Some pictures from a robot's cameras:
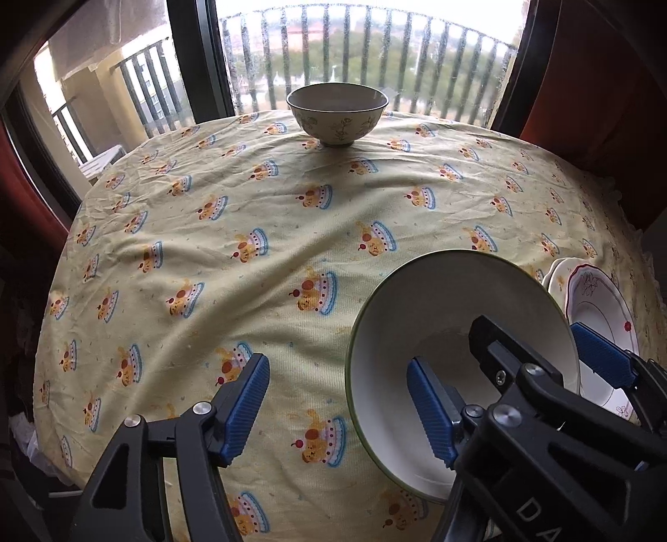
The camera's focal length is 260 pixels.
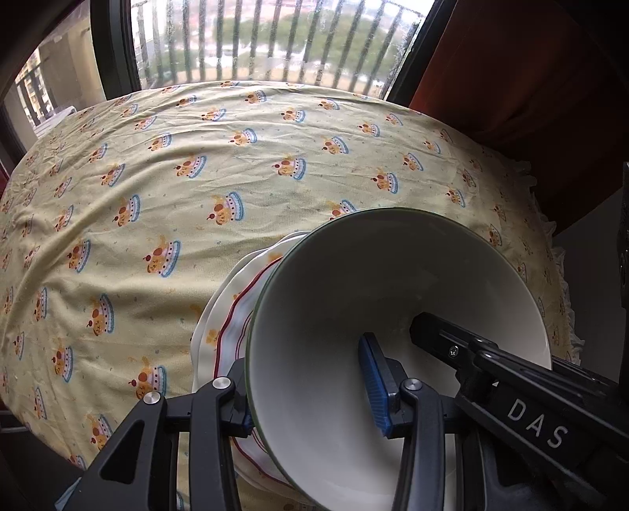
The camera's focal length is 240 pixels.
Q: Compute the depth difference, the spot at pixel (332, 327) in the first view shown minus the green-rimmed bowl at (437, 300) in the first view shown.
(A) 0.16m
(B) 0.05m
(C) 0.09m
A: (B)
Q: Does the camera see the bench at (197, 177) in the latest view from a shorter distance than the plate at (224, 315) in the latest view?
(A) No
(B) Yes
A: (A)
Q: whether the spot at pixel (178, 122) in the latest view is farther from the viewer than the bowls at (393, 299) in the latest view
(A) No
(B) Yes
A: (B)
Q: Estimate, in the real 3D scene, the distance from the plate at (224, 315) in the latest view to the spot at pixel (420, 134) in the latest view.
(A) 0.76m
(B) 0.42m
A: (B)
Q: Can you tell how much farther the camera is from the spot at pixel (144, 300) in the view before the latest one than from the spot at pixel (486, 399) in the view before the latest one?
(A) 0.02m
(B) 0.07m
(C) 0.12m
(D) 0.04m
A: (B)
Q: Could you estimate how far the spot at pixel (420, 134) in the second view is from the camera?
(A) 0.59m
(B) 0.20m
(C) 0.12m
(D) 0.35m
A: (D)
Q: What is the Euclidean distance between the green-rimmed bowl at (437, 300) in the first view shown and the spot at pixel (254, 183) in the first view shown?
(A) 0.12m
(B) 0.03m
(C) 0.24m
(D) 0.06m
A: (C)
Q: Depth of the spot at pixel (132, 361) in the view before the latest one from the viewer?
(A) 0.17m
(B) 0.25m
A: (A)
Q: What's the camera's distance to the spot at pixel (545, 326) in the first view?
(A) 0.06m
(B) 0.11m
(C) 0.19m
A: (B)
